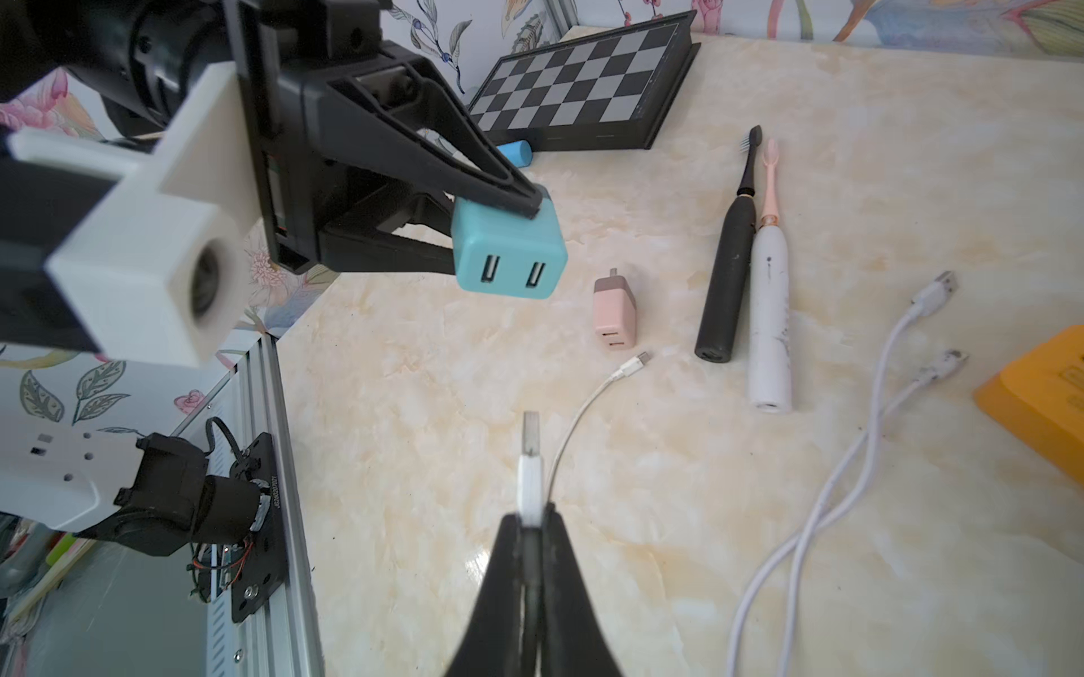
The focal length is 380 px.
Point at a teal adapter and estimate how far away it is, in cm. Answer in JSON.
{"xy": [507, 258], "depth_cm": 13.7}
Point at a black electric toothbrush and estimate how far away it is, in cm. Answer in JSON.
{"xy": [724, 263], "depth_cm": 29.4}
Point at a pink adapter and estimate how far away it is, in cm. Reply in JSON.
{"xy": [615, 313], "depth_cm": 29.7}
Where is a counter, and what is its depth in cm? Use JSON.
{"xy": [645, 587], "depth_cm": 24.2}
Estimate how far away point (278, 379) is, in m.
0.584
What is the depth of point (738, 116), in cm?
38.0
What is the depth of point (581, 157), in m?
0.466
